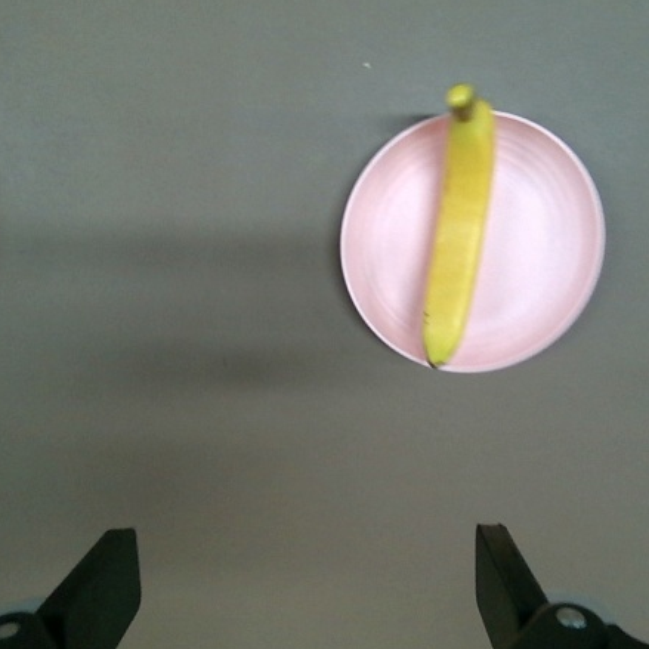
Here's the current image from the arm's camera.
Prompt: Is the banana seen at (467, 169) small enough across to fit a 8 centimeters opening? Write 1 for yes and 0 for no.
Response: 1

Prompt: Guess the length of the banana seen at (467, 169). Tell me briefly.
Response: About 20.1 centimeters, I think.

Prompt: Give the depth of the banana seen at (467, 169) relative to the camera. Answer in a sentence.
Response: I'd estimate 42.1 centimeters.

